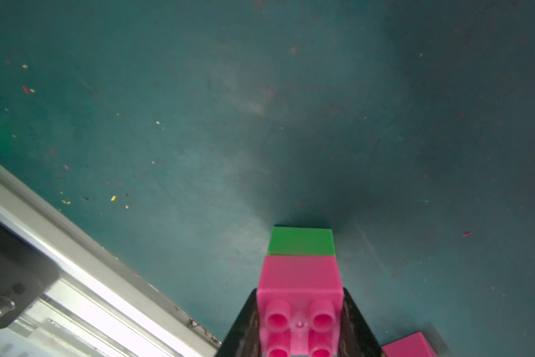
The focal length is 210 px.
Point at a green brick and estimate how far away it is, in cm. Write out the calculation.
Pixel: (301, 241)
Opposite edges: (270, 240), (333, 241)
Apparent span = √((333 − 270)² + (241 − 240)²) = 63 px
Actual span ≈ 3.1 cm
Distance = focal length × actual span / apparent span = 210 × 3.1 / 63 = 10.3 cm
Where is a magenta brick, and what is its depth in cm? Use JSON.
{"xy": [299, 309], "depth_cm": 7.6}
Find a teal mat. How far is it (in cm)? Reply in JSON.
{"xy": [217, 128], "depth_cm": 9.9}
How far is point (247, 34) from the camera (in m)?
0.085
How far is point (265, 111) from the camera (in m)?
0.095
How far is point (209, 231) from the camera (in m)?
0.120
